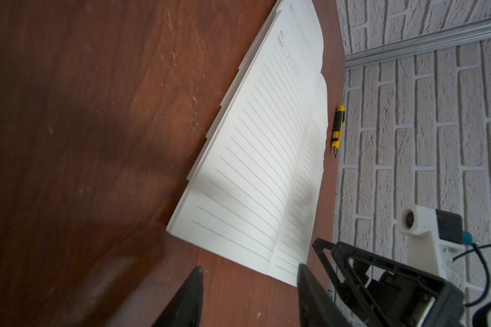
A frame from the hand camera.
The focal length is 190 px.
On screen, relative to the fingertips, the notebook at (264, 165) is higher.
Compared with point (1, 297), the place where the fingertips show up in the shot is higher.
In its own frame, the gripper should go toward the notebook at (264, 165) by 0.010 m right and 0.011 m up.
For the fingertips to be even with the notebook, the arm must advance 0.086 m.
